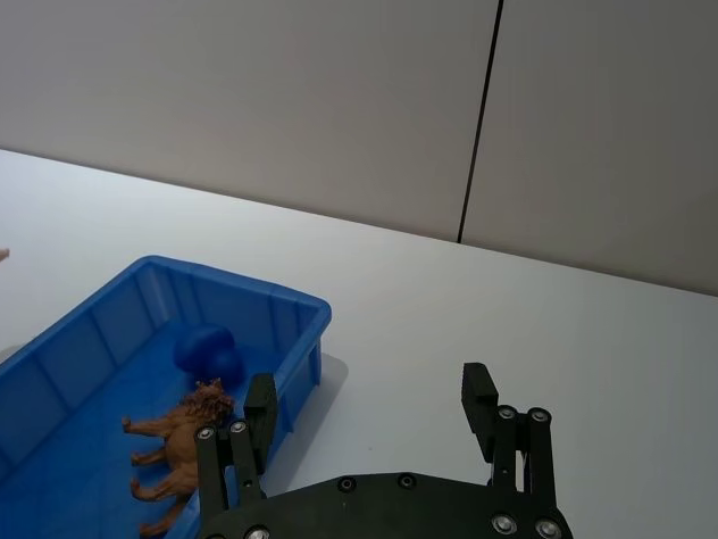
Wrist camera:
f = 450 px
Can you tell if the spot at pixel 662,292 is closer to the camera than the spot at pixel 417,394?
Answer:
No.
Can you tell if the spot at pixel 83,439 is closer to the camera than the spot at pixel 422,265?
Answer:
Yes.
Can you tell if the box @ 302,320 is closer to the camera than the spot at pixel 134,113?
Answer:
Yes.
Estimate how far from the lens the spot at pixel 669,177 is.
Answer:
Approx. 422 mm.
Tell me the distance from the viewpoint to the spot at pixel 656,142.
Answer:
Approx. 409 mm.
How much distance lies between the box @ 302,320 and the spot at pixel 422,265, point to point?
Answer:
Approx. 192 mm.
